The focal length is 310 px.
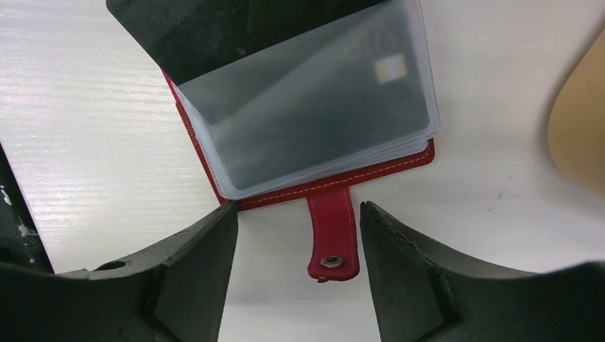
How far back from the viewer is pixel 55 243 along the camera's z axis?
6.30 inches

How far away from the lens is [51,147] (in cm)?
13.9

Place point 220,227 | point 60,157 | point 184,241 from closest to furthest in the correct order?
point 184,241 → point 220,227 → point 60,157

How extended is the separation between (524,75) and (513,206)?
6.7 centimetres

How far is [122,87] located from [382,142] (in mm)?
111

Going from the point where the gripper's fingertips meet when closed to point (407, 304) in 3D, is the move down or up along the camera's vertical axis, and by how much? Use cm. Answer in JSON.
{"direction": "down", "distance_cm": 1.9}

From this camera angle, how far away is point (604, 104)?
10.9 cm

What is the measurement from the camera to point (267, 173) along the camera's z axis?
0.13 metres

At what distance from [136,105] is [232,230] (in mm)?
68

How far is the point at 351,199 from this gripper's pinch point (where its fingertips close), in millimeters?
27

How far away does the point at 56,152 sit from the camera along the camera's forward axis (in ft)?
0.46

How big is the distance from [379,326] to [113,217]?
13.5 centimetres

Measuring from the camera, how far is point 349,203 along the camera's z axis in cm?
14.8

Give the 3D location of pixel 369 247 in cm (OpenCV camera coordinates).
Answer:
(2.9, 3.2, 12.9)

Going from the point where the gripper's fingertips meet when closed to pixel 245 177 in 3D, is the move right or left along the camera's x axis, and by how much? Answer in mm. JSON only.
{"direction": "left", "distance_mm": 22}

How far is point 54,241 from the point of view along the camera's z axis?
6.29 inches

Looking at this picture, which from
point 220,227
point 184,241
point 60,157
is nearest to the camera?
point 184,241

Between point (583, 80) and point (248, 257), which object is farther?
point (248, 257)

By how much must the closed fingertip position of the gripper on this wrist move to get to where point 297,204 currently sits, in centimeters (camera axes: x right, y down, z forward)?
(0.0, -0.1, 0.4)

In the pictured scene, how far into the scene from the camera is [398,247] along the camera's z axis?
9.0cm

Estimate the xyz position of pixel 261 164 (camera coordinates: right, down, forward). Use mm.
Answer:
(-16, -3, 128)

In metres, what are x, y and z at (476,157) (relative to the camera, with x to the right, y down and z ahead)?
(0.083, -0.007, 0.145)

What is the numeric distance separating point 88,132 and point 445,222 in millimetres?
177

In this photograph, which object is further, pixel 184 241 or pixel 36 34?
pixel 36 34

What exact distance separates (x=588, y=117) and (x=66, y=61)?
20.4 centimetres

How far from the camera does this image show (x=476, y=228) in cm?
16.2
